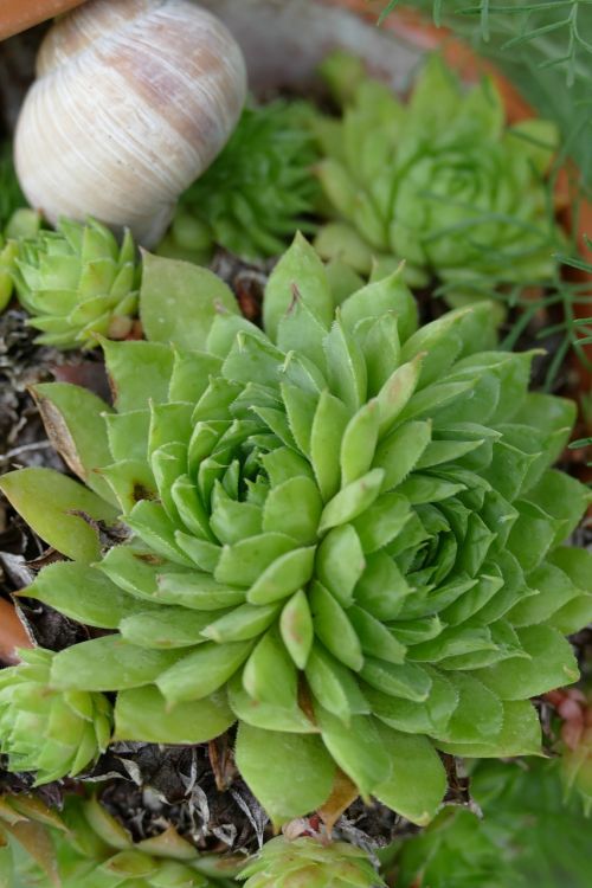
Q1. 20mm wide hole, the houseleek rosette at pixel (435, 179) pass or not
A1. no

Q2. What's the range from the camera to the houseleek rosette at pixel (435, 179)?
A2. The depth is 226mm.

